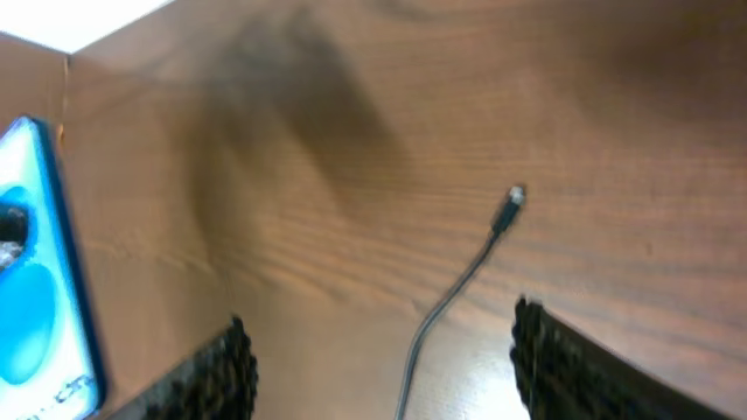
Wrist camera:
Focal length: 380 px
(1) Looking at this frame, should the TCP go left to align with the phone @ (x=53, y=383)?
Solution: yep
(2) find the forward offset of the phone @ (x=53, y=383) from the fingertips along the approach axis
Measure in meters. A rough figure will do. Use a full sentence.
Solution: The approach-axis offset between the TCP and the phone @ (x=53, y=383) is 0.04 m.
